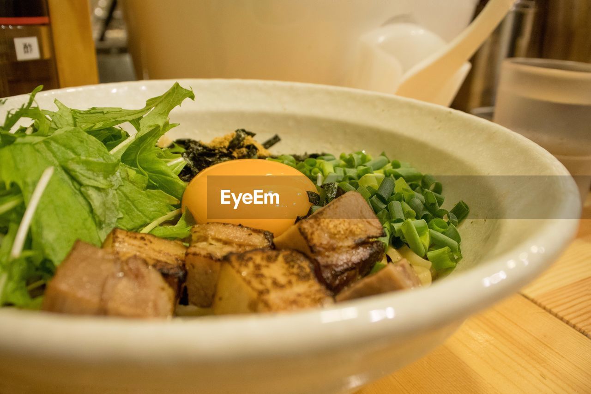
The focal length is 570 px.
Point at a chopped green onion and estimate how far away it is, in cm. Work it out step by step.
Position in the image: (413, 238)
Edge pixels: (404, 221), (422, 256)
Size in the image = sqrt((422 - 404)^2 + (256 - 221)^2) = 39 px
Real size: about 1.1 cm
Depth = focal length * real size / size in the image = 570 * 1.1 / 39 = 16.1 cm
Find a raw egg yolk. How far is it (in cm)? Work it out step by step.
Position in the image: (249, 194)
Edge pixels: (183, 194), (314, 191)
Size in the image = sqrt((314 - 183)^2 + (194 - 191)^2) = 131 px
Real size: about 4.2 cm
Depth = focal length * real size / size in the image = 570 * 4.2 / 131 = 18.3 cm
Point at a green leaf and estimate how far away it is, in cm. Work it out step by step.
Position in the image: (133, 115)
Edge pixels: (76, 124), (194, 97)
Size in the image = sqrt((194 - 76)^2 + (124 - 97)^2) = 121 px
Real size: about 3.7 cm
Depth = focal length * real size / size in the image = 570 * 3.7 / 121 = 17.4 cm
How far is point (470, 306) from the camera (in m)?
0.102
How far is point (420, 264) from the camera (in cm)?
16.2
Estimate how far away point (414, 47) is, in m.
0.243
